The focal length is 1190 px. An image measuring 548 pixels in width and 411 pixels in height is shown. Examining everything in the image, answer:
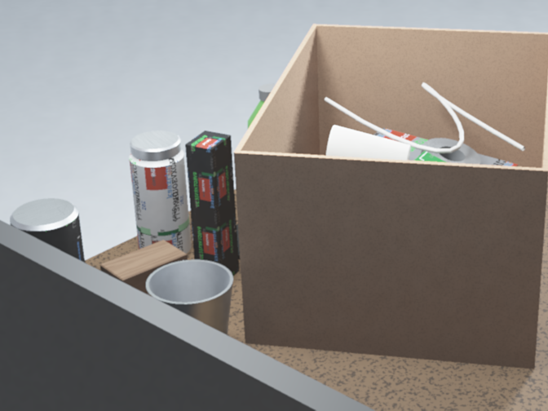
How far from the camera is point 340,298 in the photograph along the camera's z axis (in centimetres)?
120.0

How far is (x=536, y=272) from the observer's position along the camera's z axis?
1.137 metres

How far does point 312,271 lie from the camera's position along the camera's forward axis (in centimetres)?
119.3

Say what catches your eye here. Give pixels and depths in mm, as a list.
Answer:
- box (213,199): 1306 mm
- jar (160,189): 1365 mm

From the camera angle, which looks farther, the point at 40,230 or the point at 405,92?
the point at 405,92

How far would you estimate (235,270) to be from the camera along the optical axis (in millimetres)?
1378

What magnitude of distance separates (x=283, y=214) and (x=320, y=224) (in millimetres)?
39

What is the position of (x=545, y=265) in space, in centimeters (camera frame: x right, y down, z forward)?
(31.6, 7.0, 137.1)

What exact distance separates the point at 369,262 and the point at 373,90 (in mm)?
400

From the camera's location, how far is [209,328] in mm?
699

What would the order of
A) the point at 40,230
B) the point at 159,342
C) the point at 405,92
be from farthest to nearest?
1. the point at 405,92
2. the point at 40,230
3. the point at 159,342

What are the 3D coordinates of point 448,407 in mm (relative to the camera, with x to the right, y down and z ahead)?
(167, 194, 1136)

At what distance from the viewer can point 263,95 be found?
4.901ft

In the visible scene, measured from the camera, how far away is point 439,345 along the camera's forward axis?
3.933 feet

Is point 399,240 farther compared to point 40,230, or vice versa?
point 40,230

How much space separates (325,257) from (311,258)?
0.60 inches

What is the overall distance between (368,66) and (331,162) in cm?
39.8

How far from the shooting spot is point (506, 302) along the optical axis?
1159 mm
